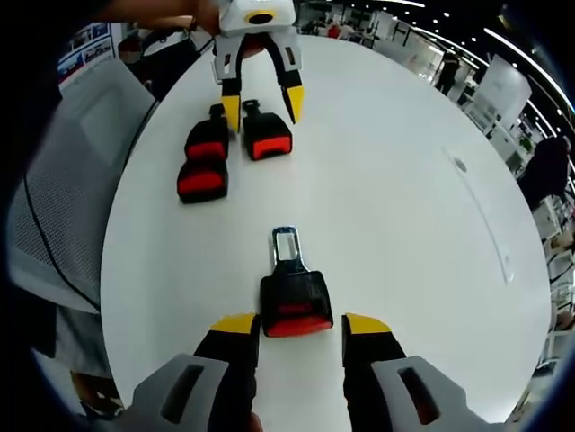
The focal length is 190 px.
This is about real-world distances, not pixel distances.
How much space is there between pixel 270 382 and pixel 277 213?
158 millimetres

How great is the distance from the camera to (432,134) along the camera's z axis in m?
0.32

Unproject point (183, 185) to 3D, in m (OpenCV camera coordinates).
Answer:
(-0.109, -0.037, 0.165)

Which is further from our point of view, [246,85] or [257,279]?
[246,85]

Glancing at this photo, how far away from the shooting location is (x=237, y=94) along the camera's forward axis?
17.9 centimetres

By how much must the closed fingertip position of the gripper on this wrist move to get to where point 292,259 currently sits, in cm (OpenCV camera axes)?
(-0.5, -3.1, 3.4)

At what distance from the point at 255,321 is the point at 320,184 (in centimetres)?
15.7

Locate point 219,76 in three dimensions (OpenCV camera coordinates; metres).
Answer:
(-0.085, -0.169, 0.159)

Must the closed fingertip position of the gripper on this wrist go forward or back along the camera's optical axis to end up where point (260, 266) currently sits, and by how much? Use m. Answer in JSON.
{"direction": "forward", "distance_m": 0.037}

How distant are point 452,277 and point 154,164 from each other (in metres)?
0.42

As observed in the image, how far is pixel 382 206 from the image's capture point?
0.667 ft

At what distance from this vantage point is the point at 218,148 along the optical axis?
0.19 meters

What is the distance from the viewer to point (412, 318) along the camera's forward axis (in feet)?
0.49

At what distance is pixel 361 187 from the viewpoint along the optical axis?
21.2 centimetres

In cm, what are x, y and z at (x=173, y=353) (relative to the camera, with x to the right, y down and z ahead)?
(-10.8, 11.7, 11.6)

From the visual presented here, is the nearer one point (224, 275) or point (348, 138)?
point (224, 275)

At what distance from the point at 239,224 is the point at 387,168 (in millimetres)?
205

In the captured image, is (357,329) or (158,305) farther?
(158,305)

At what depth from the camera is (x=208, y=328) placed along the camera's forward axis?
13.3cm

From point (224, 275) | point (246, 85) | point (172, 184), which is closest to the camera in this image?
point (224, 275)

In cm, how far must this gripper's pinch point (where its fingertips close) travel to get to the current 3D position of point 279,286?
2.2

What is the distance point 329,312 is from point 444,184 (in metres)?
0.28

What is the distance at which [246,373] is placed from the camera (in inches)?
2.24

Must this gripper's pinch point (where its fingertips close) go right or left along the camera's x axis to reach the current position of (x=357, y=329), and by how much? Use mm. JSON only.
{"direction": "right", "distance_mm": 27}

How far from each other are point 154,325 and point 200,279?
0.236 feet

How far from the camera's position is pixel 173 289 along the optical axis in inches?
5.64

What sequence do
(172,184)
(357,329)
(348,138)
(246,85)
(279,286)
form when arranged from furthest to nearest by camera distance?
(246,85)
(348,138)
(172,184)
(279,286)
(357,329)
